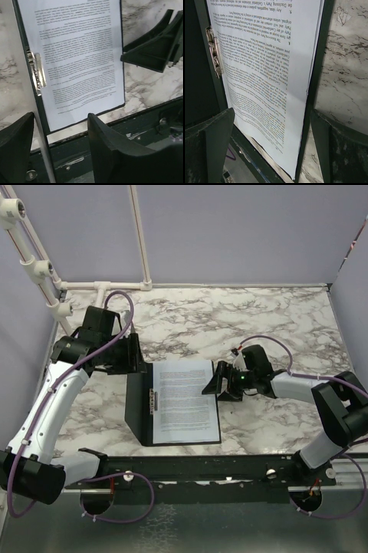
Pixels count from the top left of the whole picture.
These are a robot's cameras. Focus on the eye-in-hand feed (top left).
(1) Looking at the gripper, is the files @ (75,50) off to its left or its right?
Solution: right
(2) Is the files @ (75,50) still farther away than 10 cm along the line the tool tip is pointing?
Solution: yep
